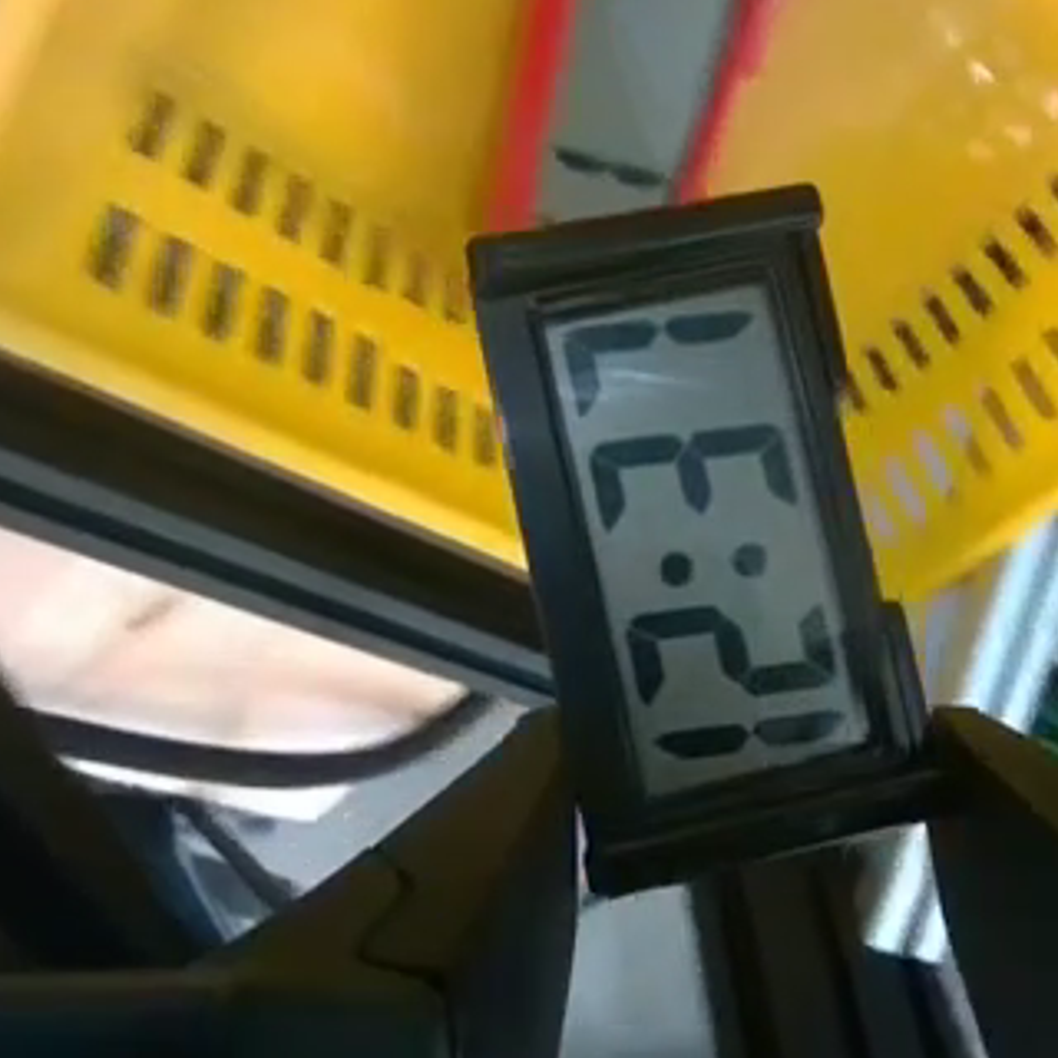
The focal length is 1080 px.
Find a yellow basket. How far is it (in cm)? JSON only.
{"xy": [193, 200], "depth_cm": 14.9}
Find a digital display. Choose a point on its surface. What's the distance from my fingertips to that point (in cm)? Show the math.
Where the fingertips would meet: at (767, 759), depth ≈ 11.0 cm
Digital display: at (709, 543), depth ≈ 9.6 cm
Forward = object depth − fingertip depth = 9.6 − 11.0 = -1.4 cm
Right of the fingertips ≈ -0.6 cm
Down from the fingertips ≈ -2.2 cm
Total distance = √(forward² + right² + down²) = √((-1.4)² + (-0.6)² + (-2.2)²) = 2.7 cm
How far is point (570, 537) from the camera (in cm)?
9.4
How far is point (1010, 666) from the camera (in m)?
0.17
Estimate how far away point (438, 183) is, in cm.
17.1
